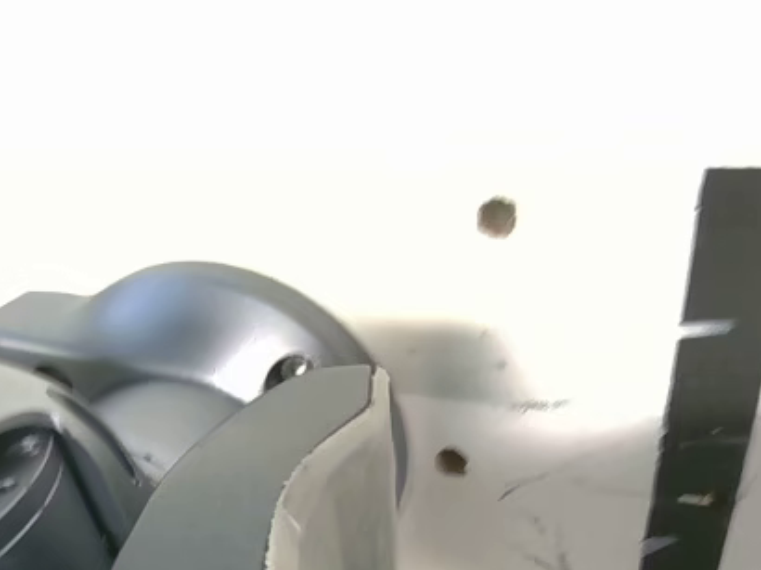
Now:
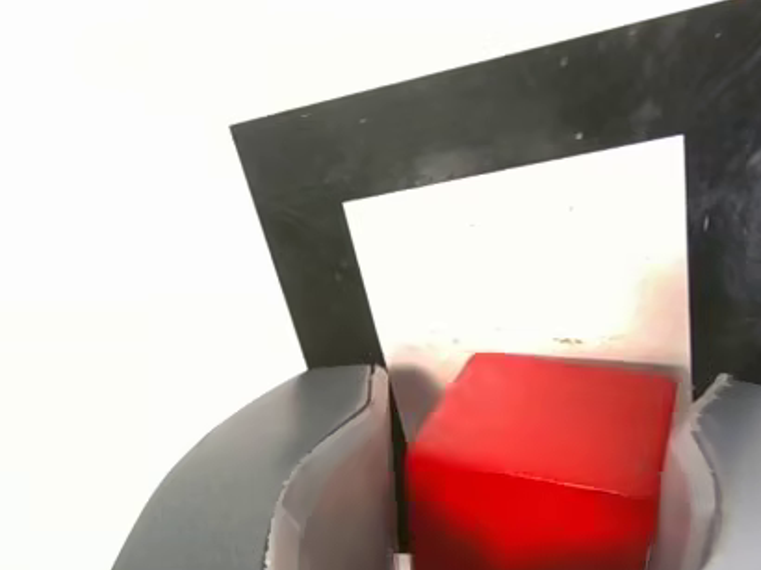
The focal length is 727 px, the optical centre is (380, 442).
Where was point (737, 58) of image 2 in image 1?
out of view
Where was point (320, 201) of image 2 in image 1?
out of view
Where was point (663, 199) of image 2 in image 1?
out of view
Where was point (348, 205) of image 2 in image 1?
out of view
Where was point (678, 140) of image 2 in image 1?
out of view
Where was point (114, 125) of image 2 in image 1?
out of view
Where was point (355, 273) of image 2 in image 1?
out of view
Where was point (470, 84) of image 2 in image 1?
out of view
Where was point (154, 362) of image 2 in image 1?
out of view
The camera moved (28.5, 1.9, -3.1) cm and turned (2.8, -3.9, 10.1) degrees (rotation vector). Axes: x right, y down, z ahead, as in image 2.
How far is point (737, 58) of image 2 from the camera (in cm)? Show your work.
In image 1: out of view, so can't triangulate
Depth ≈ 11.2 cm
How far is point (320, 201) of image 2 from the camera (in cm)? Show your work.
In image 1: out of view, so can't triangulate
Depth ≈ 13.9 cm
